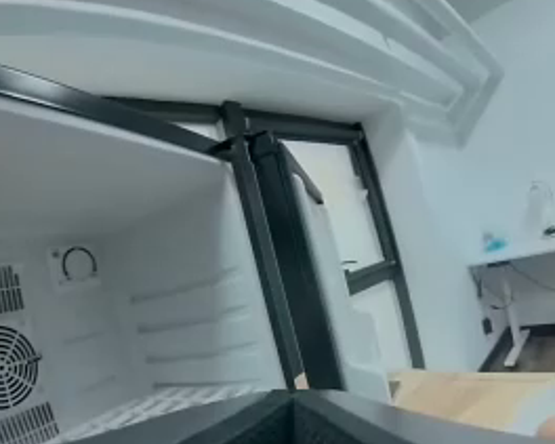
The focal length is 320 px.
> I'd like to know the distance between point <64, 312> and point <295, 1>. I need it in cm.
126.5 cm.
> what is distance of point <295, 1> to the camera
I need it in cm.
109.1 cm.
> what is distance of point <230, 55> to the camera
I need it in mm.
1039 mm.
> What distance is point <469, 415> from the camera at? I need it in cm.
44.9 cm.
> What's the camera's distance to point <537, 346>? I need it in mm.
1817 mm.
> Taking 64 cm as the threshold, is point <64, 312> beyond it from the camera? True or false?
False.
